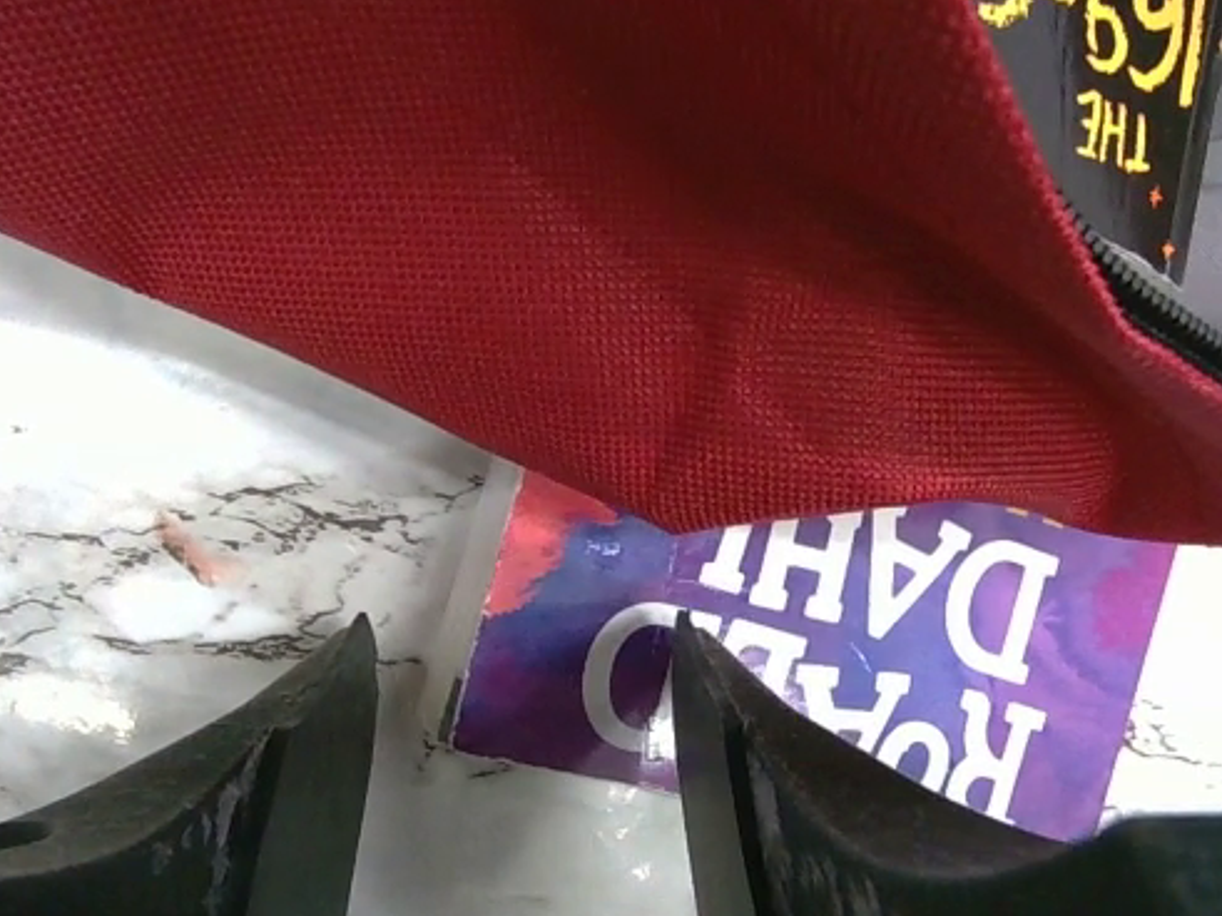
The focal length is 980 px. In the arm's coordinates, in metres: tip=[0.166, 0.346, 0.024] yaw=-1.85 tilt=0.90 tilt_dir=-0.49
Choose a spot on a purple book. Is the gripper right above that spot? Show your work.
Purple book: at (854, 648)
Going straight down, the gripper lands at: (521, 656)
Error right in the image: about 0.057 m
Error up in the image: about 0.000 m
Image right, in the arm's axes = (cos(yaw), sin(yaw)) = (cos(-1.85), sin(-1.85)) = (-0.276, -0.961)
Image up, in the arm's axes = (-sin(yaw), cos(yaw)) = (0.961, -0.276)
Move = error right * image right + error up * image up = 0.057 * (-0.276, -0.961) + 0.000 * (0.961, -0.276) = (-0.016, -0.055) m
New position = tip + move = (0.166, 0.346) + (-0.016, -0.055) = (0.150, 0.291) m
Distance to move = sqrt((-0.016)^2 + (-0.055)^2) = 0.057 m
Lined up (within 0.02 m)? 0.057 >= 0.02, so no
